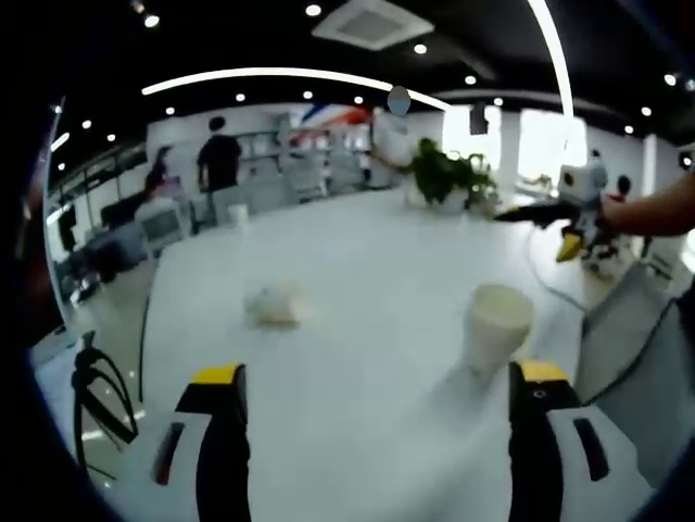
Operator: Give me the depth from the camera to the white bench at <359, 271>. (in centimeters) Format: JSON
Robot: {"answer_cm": 48.3}
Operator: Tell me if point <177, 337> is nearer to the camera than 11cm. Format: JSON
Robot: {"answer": false}
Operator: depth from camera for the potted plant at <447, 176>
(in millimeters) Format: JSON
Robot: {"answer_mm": 771}
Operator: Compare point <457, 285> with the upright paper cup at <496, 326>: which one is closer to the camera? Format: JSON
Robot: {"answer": "upright paper cup at <496, 326>"}
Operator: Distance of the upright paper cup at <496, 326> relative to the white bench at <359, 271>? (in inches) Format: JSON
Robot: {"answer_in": 13.5}
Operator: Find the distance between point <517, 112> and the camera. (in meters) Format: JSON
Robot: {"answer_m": 3.492}
